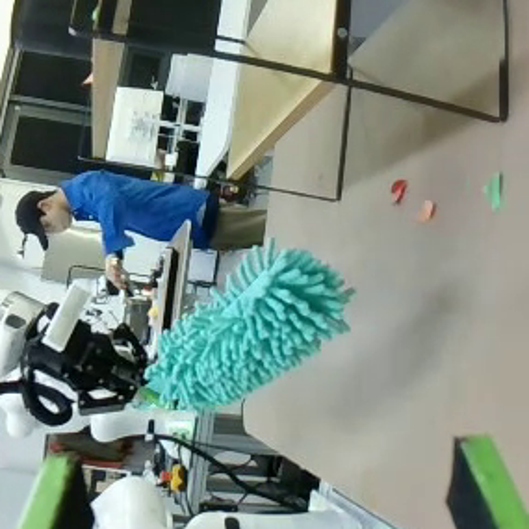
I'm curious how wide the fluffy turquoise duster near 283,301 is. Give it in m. 0.096 m
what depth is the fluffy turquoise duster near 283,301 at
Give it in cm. 58.7 cm
